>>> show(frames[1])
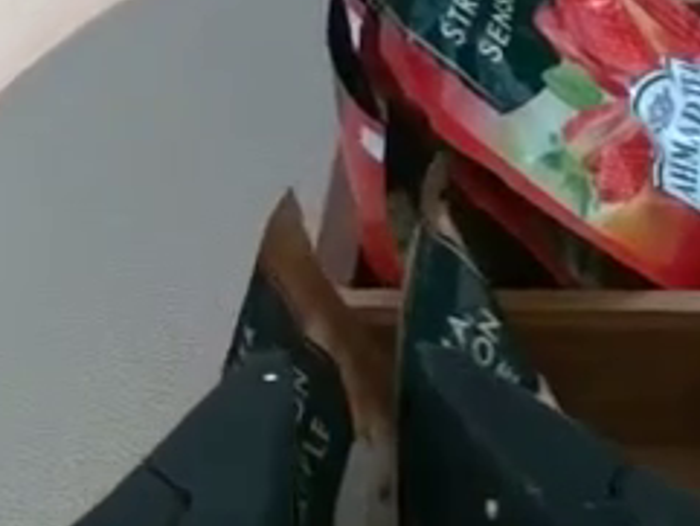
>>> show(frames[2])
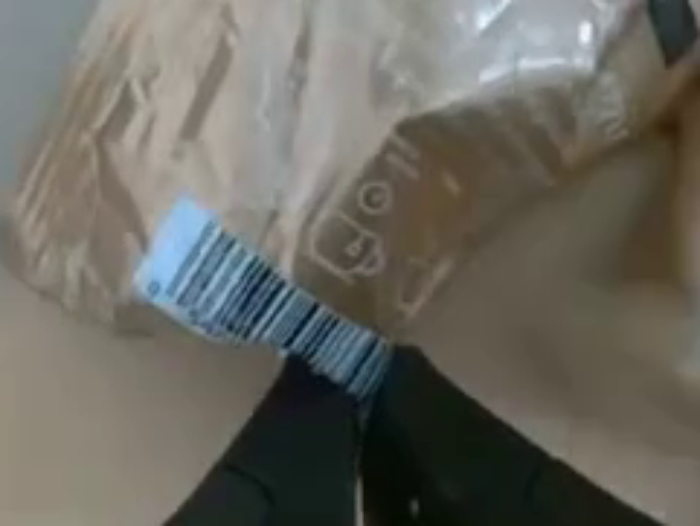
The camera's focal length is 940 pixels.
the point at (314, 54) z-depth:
83 mm.
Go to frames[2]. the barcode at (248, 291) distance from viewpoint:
89 mm.
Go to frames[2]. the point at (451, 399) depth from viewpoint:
90 mm.
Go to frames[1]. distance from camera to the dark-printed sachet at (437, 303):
111 mm.
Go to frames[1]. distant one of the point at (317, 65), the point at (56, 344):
The point at (317, 65).
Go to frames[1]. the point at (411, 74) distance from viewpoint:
129 mm.
